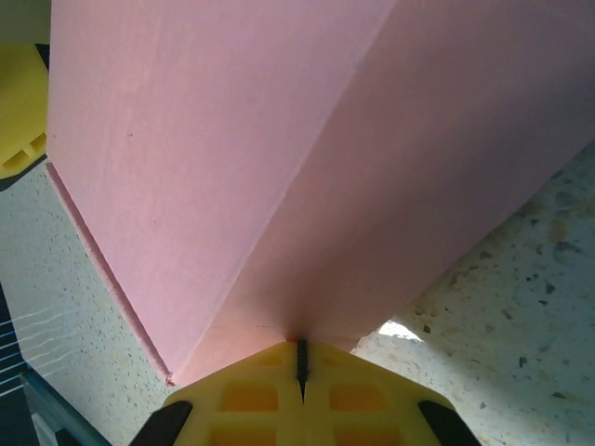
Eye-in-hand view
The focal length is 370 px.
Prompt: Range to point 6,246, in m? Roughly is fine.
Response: 0.44m, roughly.

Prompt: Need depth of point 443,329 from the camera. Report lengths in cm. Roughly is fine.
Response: The camera is 9cm from point 443,329.

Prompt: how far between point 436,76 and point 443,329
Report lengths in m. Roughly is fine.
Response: 0.07m or so.

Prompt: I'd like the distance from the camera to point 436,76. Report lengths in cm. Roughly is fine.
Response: Approximately 5cm.

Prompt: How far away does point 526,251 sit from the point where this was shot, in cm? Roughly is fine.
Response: Somewhere near 8cm.

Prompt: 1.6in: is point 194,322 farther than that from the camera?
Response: yes

